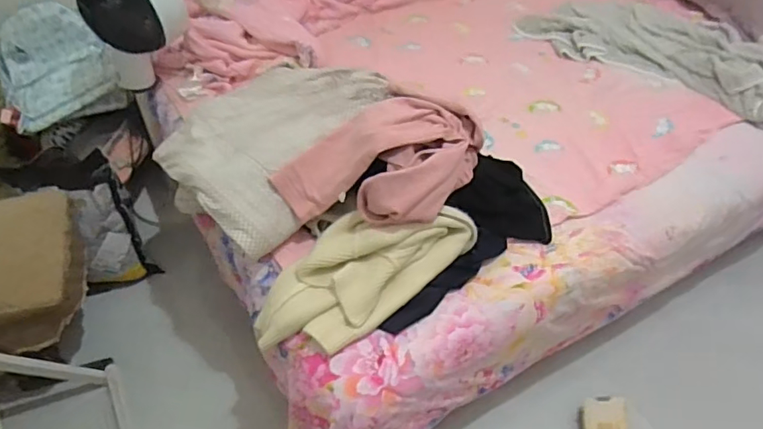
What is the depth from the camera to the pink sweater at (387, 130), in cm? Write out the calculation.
Opposite edges: (302, 223), (465, 107)
Real size parallel to the image plane ≈ 40.1 cm
Apparent size = √((465 - 302)² + (223 - 107)²) = 200 px
Focal length ≈ 530 px
Depth = focal length · real size / apparent size = 530 · 40.1 / 200 = 106.3 cm
